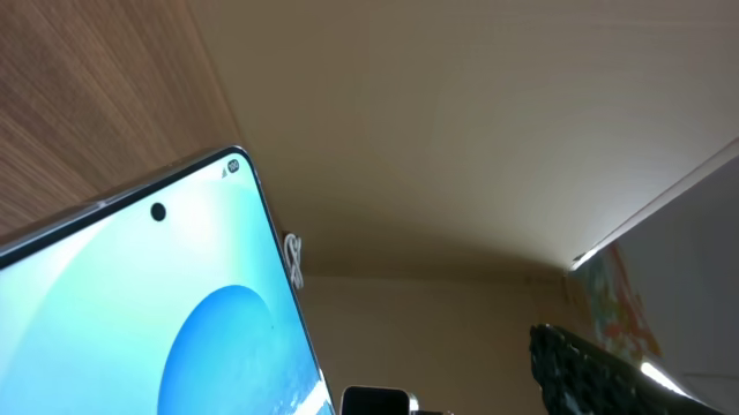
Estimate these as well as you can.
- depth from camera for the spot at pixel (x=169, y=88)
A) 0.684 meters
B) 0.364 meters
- B
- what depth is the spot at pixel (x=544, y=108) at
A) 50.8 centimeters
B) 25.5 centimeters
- A
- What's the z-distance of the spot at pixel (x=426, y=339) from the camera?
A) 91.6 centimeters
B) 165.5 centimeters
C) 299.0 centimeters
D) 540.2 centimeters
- A
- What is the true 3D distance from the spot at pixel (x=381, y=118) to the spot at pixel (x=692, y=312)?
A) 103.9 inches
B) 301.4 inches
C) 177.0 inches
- A
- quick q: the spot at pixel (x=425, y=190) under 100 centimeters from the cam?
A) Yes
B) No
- A
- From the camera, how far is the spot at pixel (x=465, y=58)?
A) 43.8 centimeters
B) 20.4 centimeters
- A
